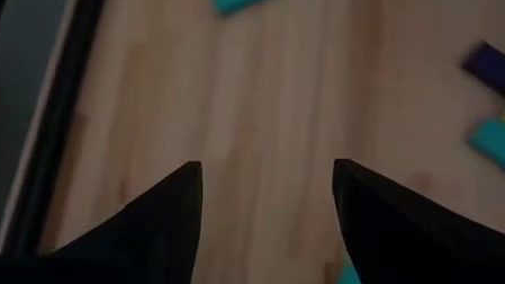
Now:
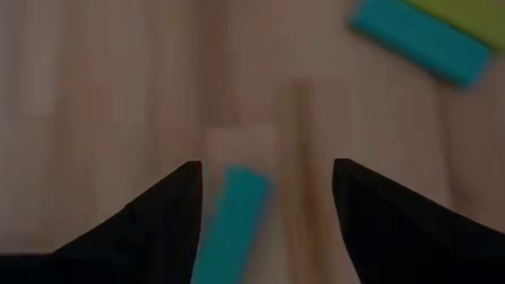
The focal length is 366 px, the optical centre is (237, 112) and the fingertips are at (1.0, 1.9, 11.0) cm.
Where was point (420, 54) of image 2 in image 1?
out of view
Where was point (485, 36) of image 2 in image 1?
out of view
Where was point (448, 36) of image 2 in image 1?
out of view
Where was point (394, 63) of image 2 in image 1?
[501, 177]
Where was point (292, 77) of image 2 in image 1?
[419, 170]
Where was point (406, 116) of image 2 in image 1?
out of view
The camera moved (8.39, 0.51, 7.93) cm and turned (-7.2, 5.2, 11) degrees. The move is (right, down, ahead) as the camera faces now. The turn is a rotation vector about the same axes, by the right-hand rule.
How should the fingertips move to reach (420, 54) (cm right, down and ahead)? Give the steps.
In image 1: out of view, so can't triangulate
Depth by eye ≈ 19.3 cm
Right of the camera = (x - centre x) · depth / focal length = (420 - 237) · 19.3 / 366 = 9.7 cm
Down from the camera = (y - centre y) · depth / focal length = (54 - 112) · 19.3 / 366 = -3.1 cm
Offset = (right, down, depth) - fingertips = (9.7, -3.1, 19.3) - (1.0, 1.9, 11.0) = (8.7, -5.0, 8.3) cm
Between the fingers? no
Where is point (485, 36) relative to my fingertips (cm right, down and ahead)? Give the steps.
In image 1: out of view, so can't triangulate
Depth by eye ≈ 18.9 cm
Right of the camera ≈ 13.0 cm
Down from the camera ≈ -4.0 cm
Offset = (right, down, depth) - fingertips = (13.0, -4.0, 18.9) - (1.0, 1.9, 11.0) = (12.0, -5.9, 7.9) cm
Between the fingers? no
